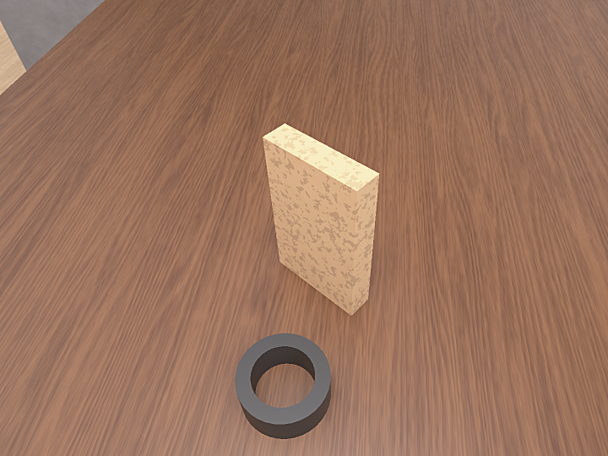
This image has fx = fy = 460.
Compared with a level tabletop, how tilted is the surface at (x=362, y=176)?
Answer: Approx. 1°
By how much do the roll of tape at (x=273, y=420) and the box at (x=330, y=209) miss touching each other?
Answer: Approx. 3.5 centimeters
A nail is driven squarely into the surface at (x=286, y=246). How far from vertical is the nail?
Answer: Approx. 90°
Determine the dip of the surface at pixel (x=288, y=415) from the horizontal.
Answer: Approx. 0°
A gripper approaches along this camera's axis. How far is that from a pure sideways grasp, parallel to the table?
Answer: Approx. 46°
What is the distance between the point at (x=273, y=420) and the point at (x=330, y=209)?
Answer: Approx. 10.2 centimeters
